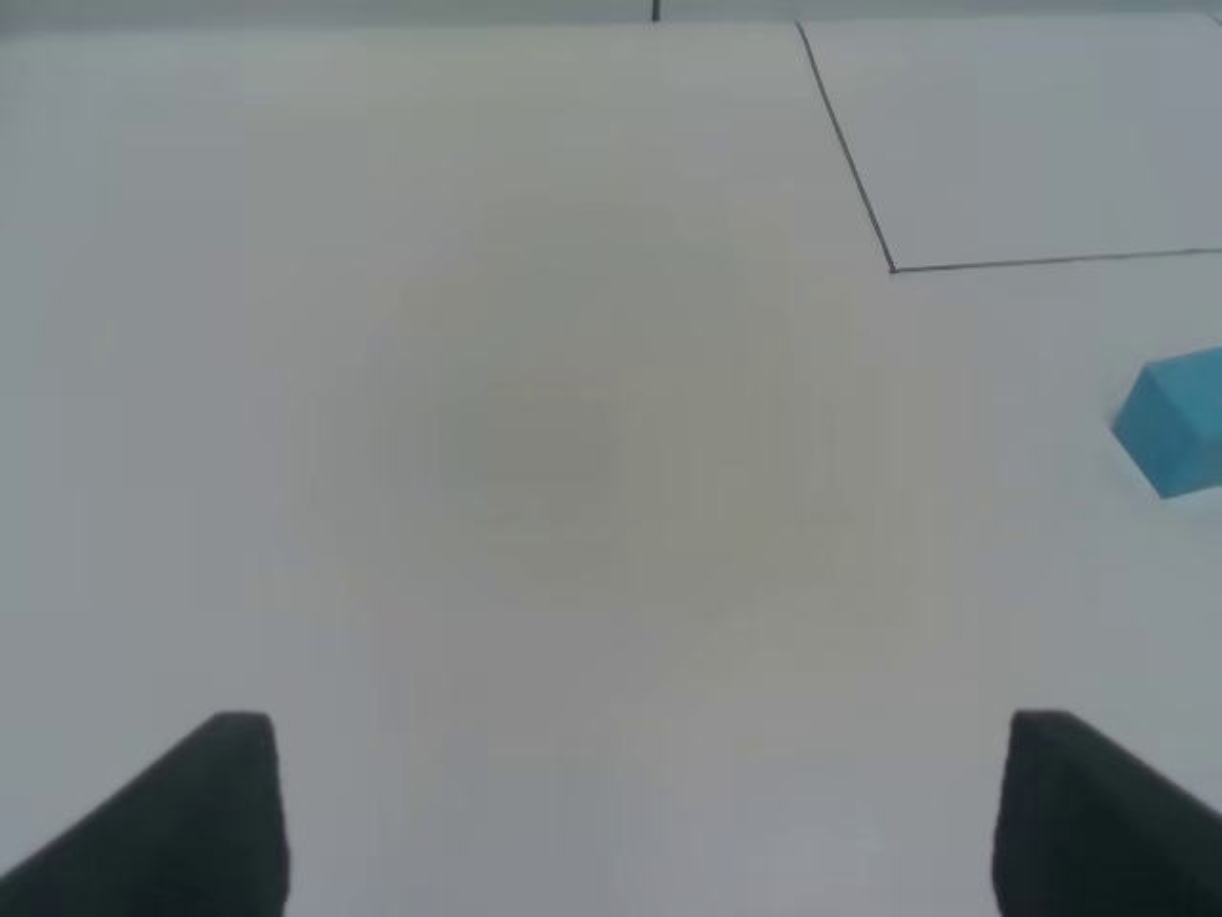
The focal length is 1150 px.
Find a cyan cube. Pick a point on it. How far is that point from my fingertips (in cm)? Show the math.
Where the fingertips would meet: at (653, 748), depth: about 12.4 cm
Cyan cube: at (1169, 421), depth: about 44.8 cm
Forward = object depth - fingertip depth = 44.8 - 12.4 = 32.4 cm
Right of the fingertips: about 20.7 cm
Down from the fingertips: about -4.7 cm
Straight-line distance = sqrt(forward^2 + right^2 + down^2) = sqrt(32.4^2 + 20.7^2 + (-4.7)^2) = 38.7 cm
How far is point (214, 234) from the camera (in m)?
0.553
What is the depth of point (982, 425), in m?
0.483
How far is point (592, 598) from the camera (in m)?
0.418
